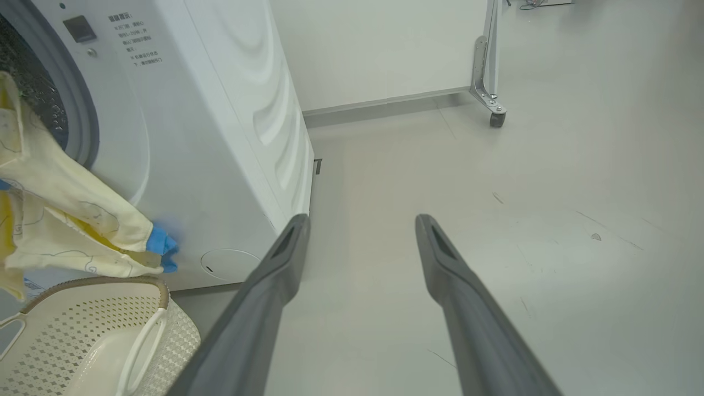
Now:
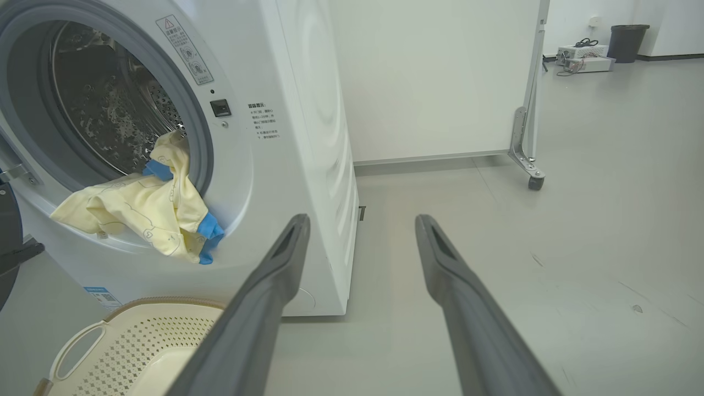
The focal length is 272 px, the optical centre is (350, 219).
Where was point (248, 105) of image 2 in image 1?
[109, 18]
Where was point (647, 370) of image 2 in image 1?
[605, 297]
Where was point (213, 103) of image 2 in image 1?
[68, 23]
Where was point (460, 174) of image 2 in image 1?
[420, 117]
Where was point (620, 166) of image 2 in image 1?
[580, 98]
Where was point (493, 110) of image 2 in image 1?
[451, 41]
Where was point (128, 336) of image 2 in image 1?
[57, 325]
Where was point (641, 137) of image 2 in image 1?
[602, 67]
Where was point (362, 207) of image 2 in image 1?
[317, 160]
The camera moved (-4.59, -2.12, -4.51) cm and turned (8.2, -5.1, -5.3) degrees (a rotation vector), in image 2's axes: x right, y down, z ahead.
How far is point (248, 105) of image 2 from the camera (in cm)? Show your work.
Match in image 1: (109, 18)
Lens distortion: too large to triangulate
Estimated depth ≈ 28.2 cm
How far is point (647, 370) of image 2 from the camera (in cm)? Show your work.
Match in image 1: (605, 297)
Lens distortion: too large to triangulate
Estimated depth ≈ 35.9 cm
